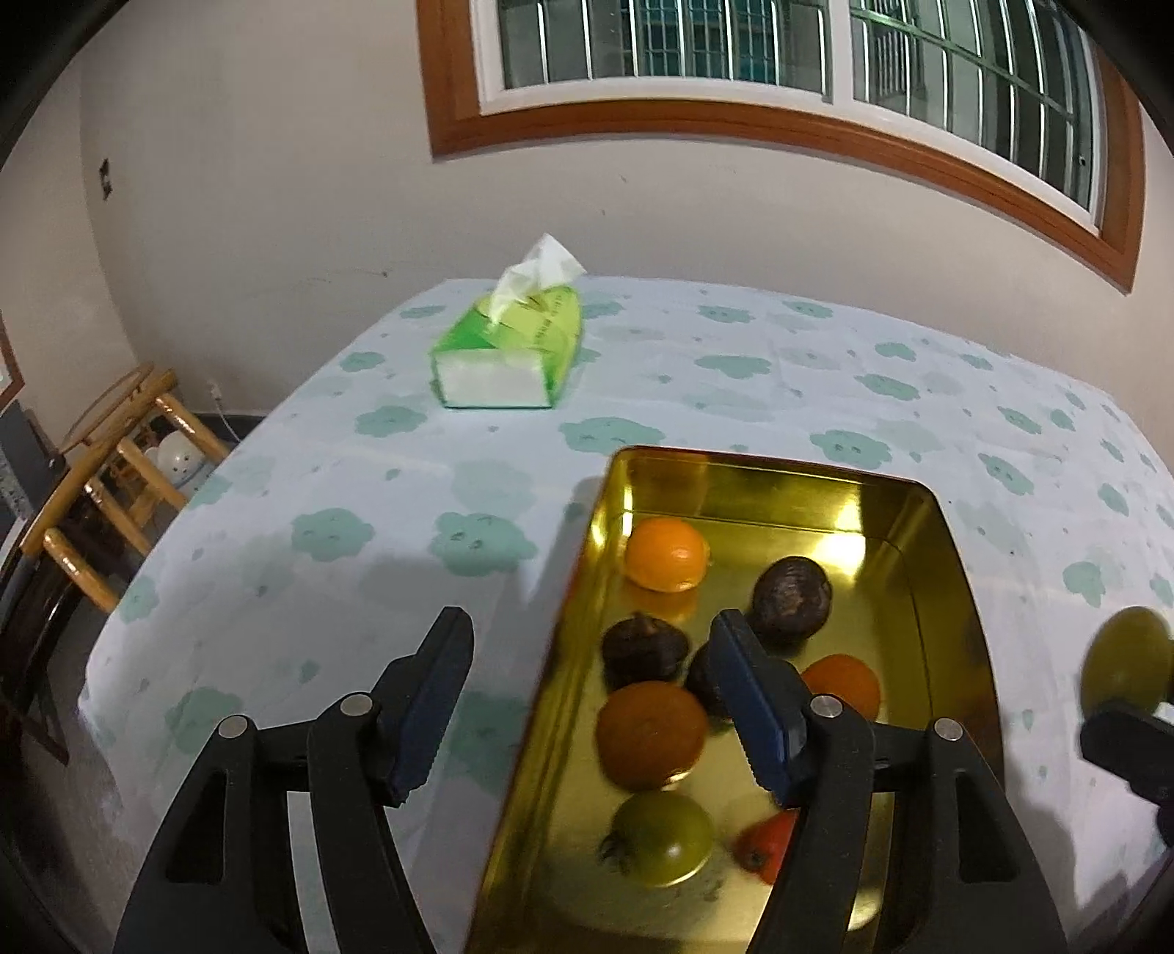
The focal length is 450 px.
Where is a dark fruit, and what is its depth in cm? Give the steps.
Pixel: (642, 647)
Opposite edges: (602, 655), (688, 642)
Span in the image = √((688 - 602)² + (655 - 642)²) = 87 px
True span ≈ 3.5 cm
Distance = focal length × true span / span in the image = 450 × 3.5 / 87 = 18.1 cm
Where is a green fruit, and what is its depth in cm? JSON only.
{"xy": [662, 836], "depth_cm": 11.4}
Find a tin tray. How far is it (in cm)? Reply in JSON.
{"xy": [902, 604], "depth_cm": 19.6}
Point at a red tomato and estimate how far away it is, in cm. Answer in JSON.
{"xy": [760, 849], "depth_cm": 11.3}
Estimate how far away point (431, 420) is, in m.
0.342
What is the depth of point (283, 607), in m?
0.217
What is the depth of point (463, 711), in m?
0.178
